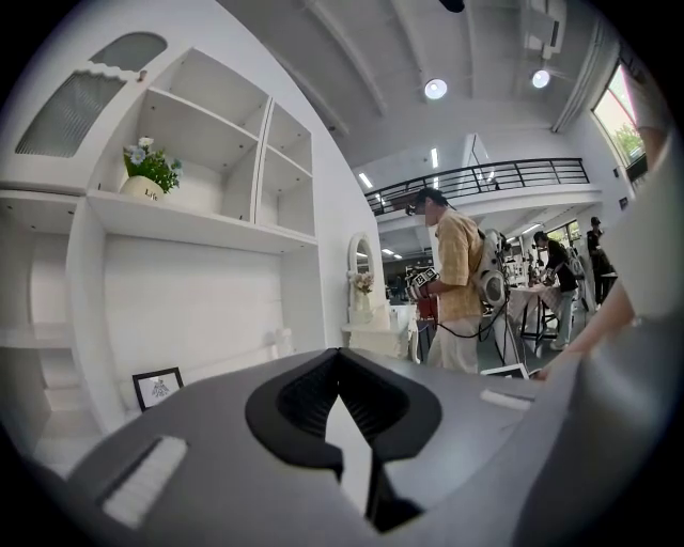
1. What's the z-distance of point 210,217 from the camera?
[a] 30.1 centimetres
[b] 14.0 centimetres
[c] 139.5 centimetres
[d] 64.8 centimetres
a
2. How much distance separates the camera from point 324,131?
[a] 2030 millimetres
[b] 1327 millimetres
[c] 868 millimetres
b
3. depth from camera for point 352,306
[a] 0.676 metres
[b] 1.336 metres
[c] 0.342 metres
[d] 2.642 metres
b
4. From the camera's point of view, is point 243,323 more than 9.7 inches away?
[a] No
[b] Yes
b
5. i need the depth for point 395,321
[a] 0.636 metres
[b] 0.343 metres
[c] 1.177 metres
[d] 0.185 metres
c
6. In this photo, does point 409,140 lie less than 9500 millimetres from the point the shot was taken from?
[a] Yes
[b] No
a
